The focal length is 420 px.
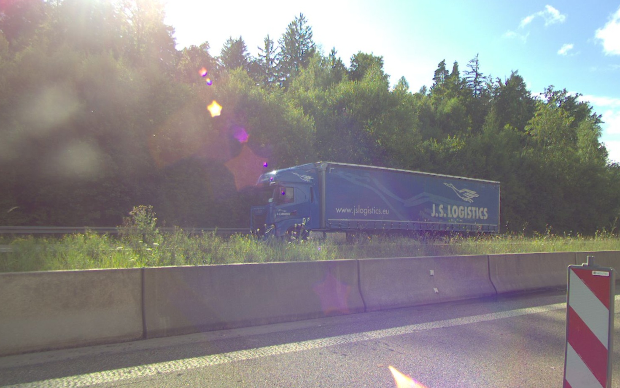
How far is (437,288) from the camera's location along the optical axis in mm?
7875

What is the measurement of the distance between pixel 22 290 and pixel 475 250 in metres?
8.28

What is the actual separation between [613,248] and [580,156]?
48.8m

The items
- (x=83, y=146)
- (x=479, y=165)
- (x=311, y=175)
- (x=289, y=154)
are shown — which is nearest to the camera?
(x=311, y=175)

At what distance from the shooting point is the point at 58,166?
23.2m

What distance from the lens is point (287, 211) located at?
805 inches

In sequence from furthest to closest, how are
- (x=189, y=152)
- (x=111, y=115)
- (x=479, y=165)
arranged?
1. (x=479, y=165)
2. (x=189, y=152)
3. (x=111, y=115)

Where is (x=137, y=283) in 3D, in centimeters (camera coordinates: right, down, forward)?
(-219, 109, 518)

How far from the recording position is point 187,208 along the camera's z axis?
27111 millimetres

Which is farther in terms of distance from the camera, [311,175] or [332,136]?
[332,136]

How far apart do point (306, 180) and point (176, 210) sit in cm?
1146

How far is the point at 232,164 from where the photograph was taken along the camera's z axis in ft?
94.4

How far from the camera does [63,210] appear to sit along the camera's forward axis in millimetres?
23178

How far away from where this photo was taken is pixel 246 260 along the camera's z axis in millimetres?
6101

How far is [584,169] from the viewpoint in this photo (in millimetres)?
51723

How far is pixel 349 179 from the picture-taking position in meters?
21.0

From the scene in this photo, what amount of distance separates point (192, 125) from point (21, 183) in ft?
33.6

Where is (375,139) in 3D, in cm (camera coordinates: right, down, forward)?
(546, -431, 3510)

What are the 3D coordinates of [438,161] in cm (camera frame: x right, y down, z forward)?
(1358, -320, 4442)

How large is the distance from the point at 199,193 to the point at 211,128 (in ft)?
14.0

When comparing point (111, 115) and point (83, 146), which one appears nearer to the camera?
point (83, 146)

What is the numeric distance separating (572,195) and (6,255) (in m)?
58.5

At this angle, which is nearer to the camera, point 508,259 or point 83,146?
point 508,259
